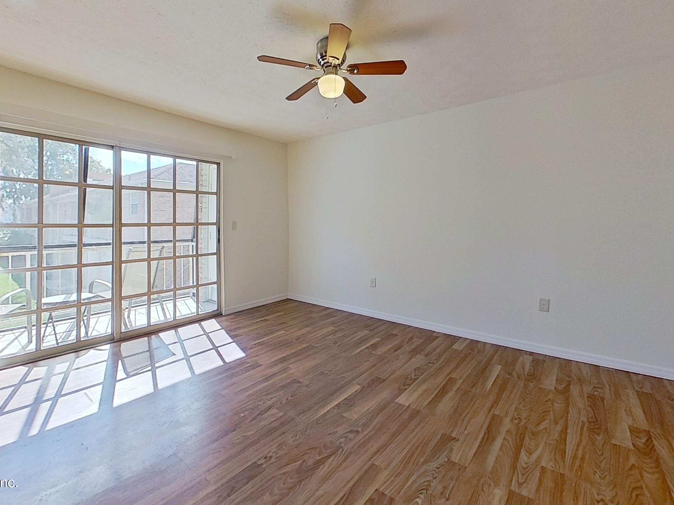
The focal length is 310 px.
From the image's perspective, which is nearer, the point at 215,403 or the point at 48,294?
the point at 215,403

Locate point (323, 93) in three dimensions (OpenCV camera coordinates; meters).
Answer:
(-0.11, -1.15, 2.22)

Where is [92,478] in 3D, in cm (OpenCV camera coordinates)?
(-120, 110, 148)

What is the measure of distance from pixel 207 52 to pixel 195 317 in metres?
2.99

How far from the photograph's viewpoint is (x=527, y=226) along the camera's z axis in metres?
3.02

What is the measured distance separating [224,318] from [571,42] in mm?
4343

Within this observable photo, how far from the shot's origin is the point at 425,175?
362 centimetres

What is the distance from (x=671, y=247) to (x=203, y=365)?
3.95 m

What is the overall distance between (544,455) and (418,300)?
84.7 inches

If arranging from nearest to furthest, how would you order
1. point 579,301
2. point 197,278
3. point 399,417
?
point 399,417 < point 579,301 < point 197,278

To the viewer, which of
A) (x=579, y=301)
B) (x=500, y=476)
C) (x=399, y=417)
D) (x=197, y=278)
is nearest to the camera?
(x=500, y=476)

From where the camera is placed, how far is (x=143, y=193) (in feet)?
11.2

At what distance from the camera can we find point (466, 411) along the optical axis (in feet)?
6.75

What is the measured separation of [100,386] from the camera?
2.32 m

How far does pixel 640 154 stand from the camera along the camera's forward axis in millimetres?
2517

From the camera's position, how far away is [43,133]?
108 inches

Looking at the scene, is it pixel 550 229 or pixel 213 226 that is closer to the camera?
pixel 550 229

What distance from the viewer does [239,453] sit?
166cm

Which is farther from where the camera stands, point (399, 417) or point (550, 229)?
point (550, 229)

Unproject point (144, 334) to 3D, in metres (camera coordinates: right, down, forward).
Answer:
(-2.18, 0.93, 3.42)

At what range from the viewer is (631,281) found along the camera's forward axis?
2.59m

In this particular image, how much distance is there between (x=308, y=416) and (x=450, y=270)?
2.28m

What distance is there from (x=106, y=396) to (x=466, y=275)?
11.2ft
